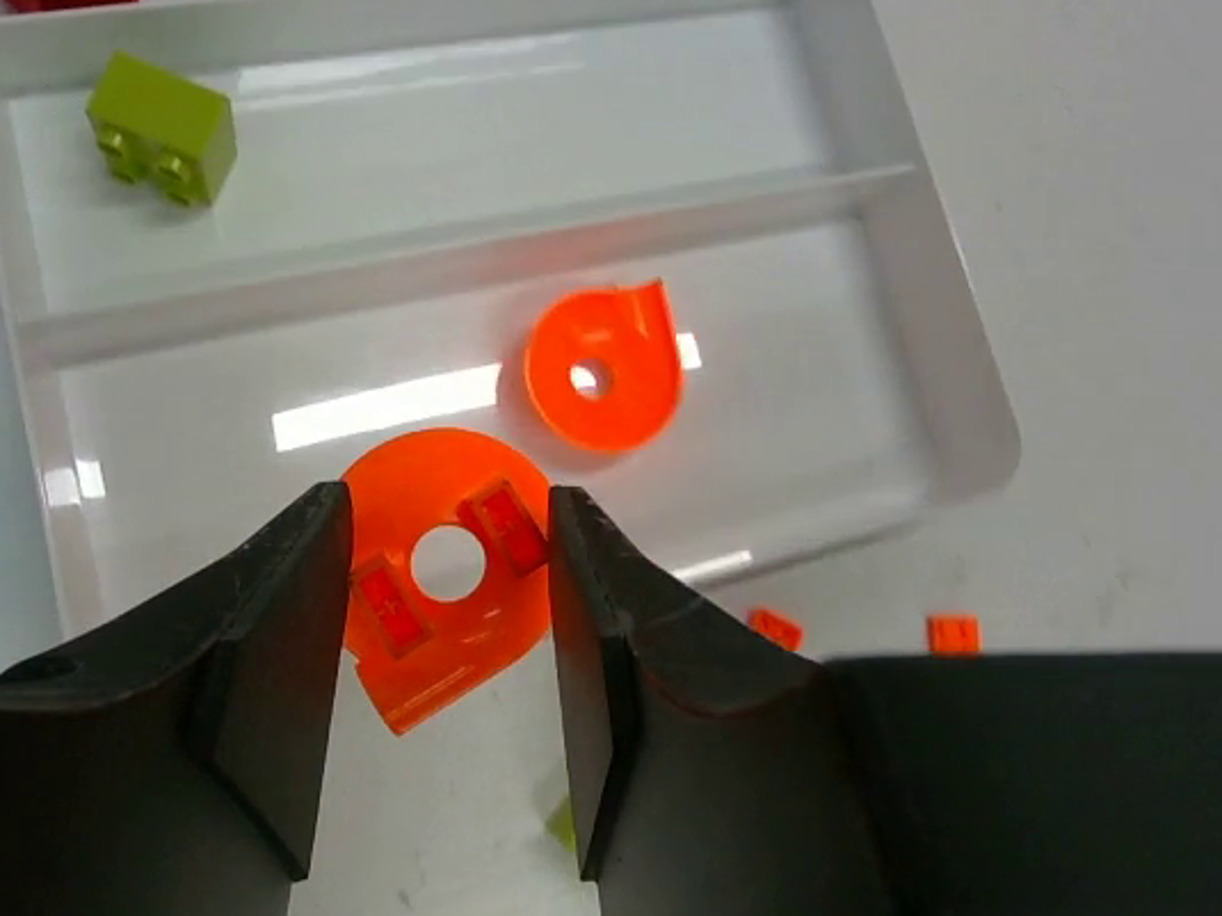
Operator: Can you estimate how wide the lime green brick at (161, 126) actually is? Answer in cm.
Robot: 3.9
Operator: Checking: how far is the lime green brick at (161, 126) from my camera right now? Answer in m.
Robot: 0.226
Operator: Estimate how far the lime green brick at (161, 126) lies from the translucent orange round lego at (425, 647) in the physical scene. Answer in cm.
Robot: 15.3
